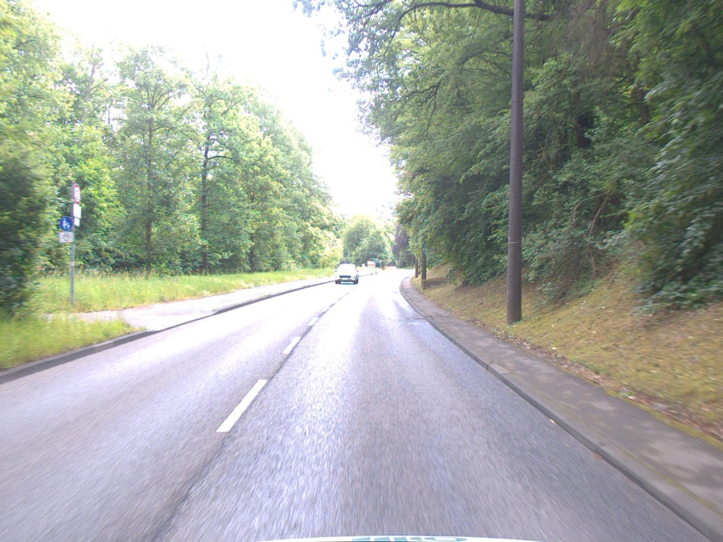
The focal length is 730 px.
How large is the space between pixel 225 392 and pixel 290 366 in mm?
2478

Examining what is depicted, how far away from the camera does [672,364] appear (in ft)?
29.1

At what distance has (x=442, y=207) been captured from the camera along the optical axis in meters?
28.5

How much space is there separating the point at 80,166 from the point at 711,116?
4001cm

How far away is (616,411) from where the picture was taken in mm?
7357

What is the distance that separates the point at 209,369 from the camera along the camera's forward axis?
10873mm

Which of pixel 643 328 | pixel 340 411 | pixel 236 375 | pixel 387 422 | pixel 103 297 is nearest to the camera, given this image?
pixel 387 422

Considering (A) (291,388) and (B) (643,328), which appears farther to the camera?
(B) (643,328)

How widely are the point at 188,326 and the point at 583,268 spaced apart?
990 cm

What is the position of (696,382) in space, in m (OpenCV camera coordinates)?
(3.62, 1.15, 7.85)

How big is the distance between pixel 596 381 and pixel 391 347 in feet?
18.1

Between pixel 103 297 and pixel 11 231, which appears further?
pixel 103 297

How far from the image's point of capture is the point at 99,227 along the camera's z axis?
43816 millimetres

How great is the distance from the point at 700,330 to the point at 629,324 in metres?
1.98

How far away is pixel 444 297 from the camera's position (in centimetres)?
3172

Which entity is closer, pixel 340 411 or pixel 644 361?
pixel 340 411

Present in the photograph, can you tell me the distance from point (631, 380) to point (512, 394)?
1.44 m

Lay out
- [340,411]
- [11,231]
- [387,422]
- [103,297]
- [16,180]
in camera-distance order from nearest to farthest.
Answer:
[387,422] < [340,411] < [16,180] < [11,231] < [103,297]

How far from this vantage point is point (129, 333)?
49.9 ft

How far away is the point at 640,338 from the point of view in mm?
10736

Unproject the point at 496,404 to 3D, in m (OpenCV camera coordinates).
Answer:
(1.52, 1.44, 8.22)

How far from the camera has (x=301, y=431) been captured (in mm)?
6931

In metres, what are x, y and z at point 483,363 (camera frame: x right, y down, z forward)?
(1.95, 1.41, 11.63)
